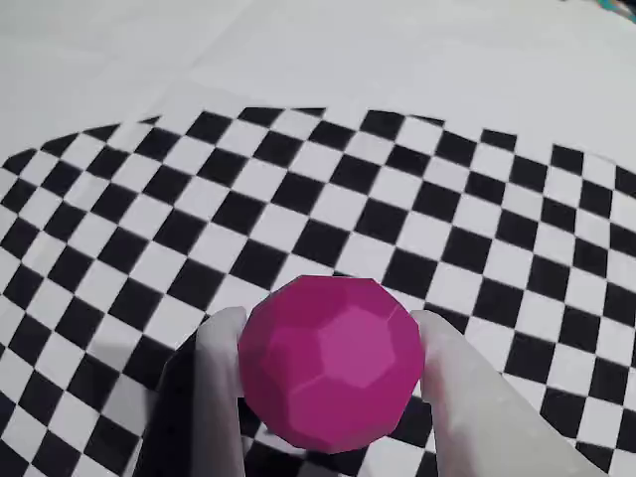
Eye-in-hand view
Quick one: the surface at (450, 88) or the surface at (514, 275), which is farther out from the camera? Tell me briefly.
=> I think the surface at (450, 88).
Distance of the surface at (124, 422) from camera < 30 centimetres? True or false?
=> True
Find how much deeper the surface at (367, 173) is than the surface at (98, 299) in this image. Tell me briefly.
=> The surface at (367, 173) sits 4.7 centimetres further back.
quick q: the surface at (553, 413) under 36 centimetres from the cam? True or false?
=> True
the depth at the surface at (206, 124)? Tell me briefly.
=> Around 27.0 centimetres.
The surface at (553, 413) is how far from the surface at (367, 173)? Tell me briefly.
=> Approximately 14.0 centimetres.
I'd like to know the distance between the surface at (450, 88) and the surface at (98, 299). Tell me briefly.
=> ~21.6 centimetres
